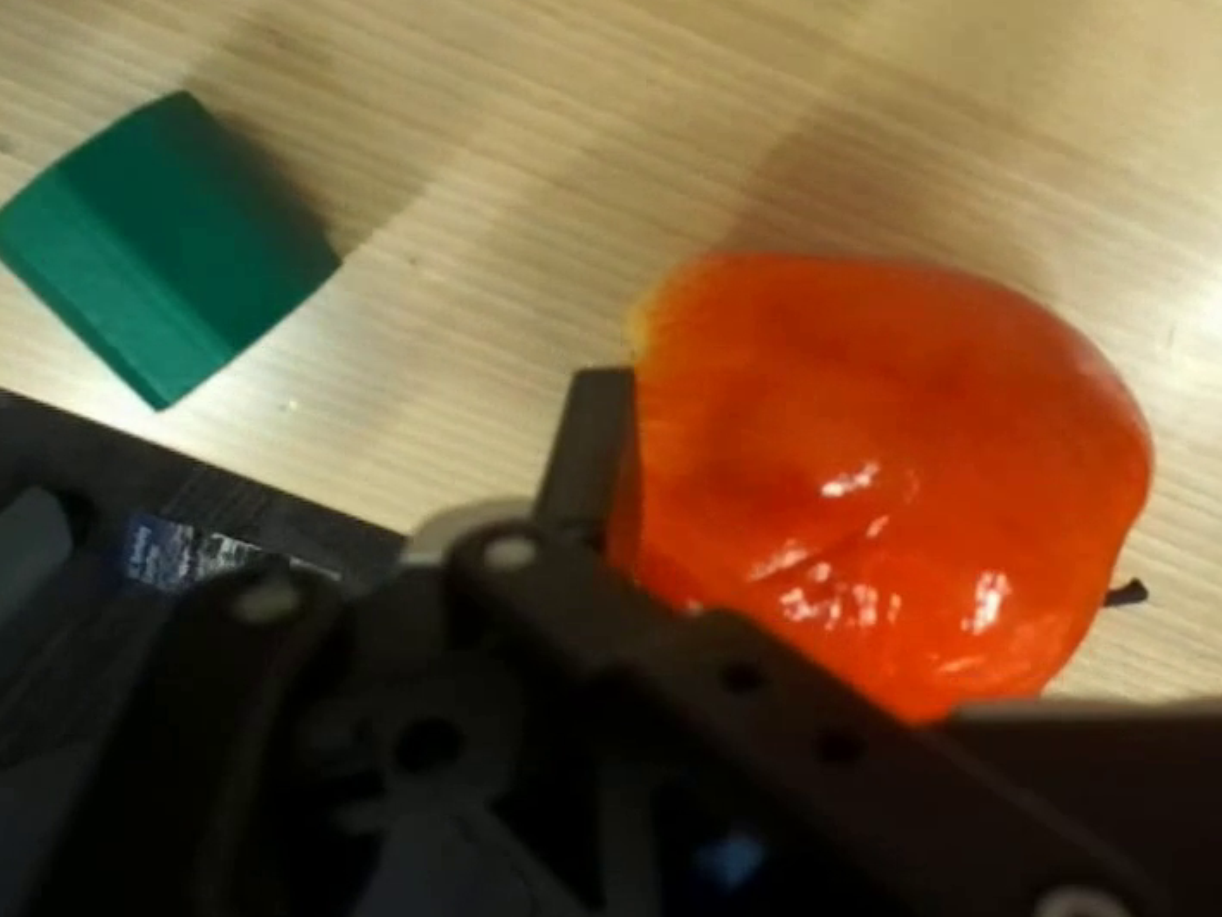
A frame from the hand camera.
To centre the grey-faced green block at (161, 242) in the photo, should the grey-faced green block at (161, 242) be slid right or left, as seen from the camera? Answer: Right
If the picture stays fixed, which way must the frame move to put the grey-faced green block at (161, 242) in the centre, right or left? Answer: Left
